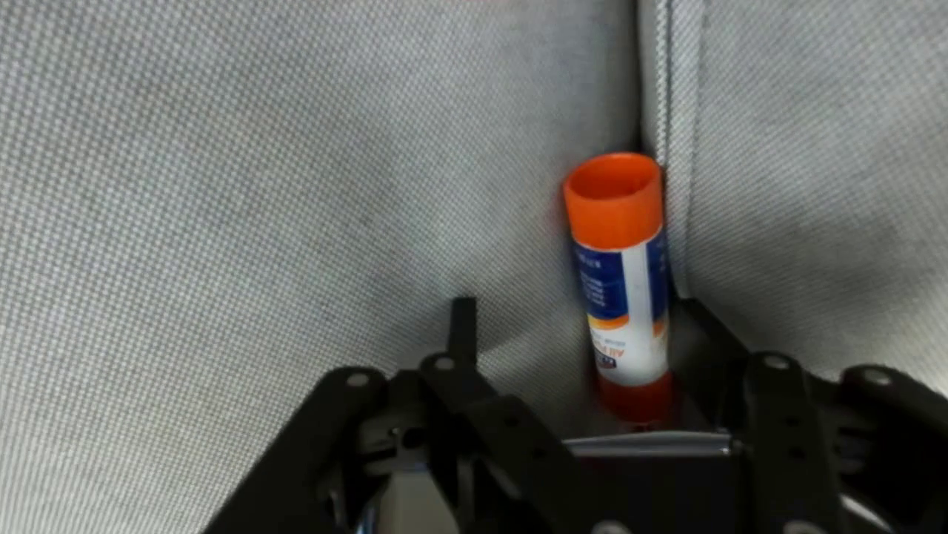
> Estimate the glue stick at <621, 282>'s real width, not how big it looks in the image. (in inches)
1.1 in
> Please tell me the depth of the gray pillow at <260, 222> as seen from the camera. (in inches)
4.6 in
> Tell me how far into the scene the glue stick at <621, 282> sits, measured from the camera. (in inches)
6.5 in
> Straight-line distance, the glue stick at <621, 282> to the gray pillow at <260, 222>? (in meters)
0.103 m
